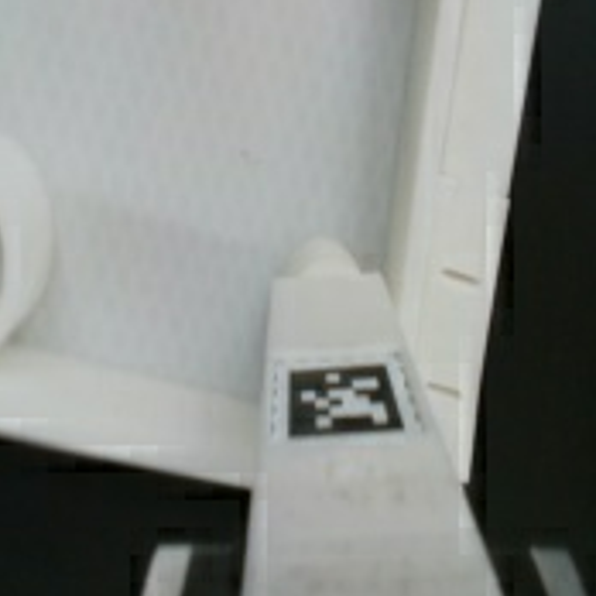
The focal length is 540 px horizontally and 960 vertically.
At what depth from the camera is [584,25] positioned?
0.586 ft

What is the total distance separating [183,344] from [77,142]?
0.158 feet

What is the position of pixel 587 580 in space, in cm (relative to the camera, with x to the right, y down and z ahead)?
(11.3, 6.2, 20.5)

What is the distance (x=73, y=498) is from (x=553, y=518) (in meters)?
0.174

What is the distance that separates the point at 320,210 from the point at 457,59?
0.171ft

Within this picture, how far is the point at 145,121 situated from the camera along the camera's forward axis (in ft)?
0.568

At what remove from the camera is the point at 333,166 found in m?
0.179

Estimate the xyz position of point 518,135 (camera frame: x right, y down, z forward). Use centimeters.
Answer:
(7.6, -3.1, 18.2)

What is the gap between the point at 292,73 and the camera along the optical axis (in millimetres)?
174

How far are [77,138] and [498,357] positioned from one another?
147 mm

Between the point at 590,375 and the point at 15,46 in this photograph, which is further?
the point at 590,375

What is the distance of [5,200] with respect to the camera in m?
0.153

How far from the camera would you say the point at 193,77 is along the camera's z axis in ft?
0.566

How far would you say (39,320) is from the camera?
7.05 inches

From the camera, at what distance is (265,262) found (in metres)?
0.182

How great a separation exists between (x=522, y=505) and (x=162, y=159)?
14.7cm

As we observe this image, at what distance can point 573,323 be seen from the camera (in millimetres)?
192

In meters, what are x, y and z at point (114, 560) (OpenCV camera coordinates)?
(-0.064, 0.052, 0.193)

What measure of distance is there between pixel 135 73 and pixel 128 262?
0.111ft

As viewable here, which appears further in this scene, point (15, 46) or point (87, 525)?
point (87, 525)

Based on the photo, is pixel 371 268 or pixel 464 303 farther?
pixel 371 268
